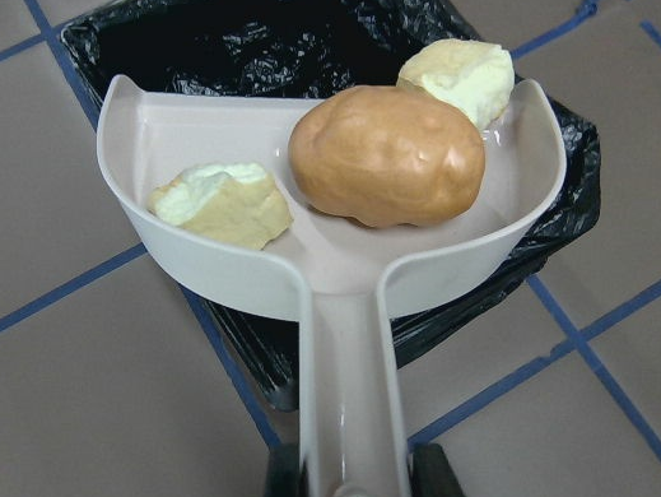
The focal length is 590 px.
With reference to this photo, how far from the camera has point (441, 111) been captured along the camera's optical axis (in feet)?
0.762

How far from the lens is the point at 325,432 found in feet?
0.501

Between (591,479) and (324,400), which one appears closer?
(324,400)

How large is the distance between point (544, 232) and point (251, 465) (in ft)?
0.831

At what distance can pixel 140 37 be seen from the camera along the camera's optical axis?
0.427 m

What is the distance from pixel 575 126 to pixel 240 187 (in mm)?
232

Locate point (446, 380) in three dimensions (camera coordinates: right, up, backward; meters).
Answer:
(0.086, -0.098, -0.440)

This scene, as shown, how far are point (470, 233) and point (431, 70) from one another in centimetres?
6.7

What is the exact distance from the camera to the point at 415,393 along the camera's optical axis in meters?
0.436

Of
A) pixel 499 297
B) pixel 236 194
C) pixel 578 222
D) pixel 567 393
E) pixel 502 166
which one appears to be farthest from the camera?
pixel 567 393

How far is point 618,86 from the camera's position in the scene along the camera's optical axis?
536 millimetres

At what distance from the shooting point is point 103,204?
485 mm

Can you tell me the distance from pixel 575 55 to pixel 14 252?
0.512 meters

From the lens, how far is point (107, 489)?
40.7cm

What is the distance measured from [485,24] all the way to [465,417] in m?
0.354

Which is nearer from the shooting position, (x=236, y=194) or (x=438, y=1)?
(x=236, y=194)

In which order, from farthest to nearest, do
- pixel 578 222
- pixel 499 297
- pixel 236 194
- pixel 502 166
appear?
pixel 499 297 → pixel 578 222 → pixel 502 166 → pixel 236 194

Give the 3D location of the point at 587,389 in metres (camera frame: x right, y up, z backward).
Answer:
(0.191, -0.105, -0.441)

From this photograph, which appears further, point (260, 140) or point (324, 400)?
point (260, 140)

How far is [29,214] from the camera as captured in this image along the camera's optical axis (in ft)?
1.575

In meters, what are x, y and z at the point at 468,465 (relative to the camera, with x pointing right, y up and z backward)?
(0.098, -0.155, -0.420)

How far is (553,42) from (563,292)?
23.7 cm

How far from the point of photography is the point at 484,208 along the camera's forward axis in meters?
0.250
